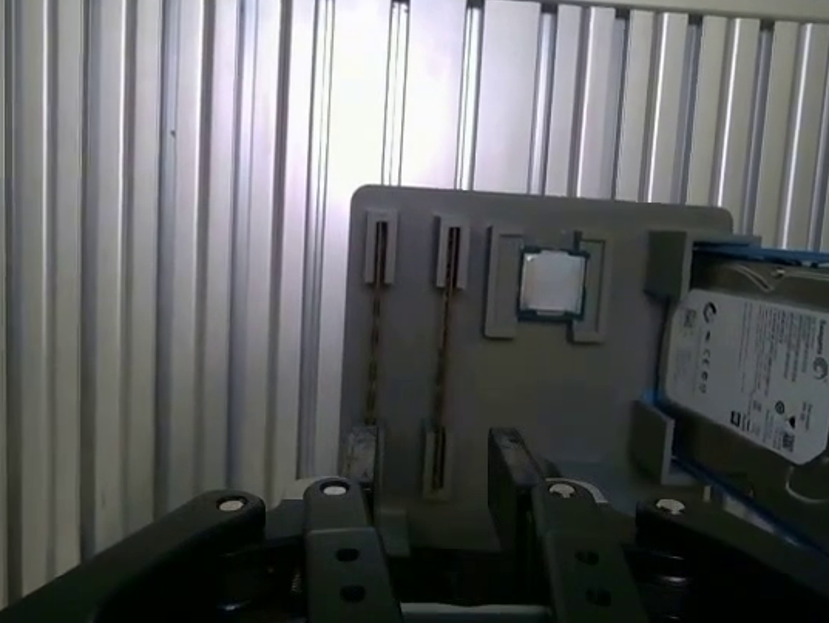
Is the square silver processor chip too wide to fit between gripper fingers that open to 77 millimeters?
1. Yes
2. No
2
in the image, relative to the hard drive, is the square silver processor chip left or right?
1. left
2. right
1
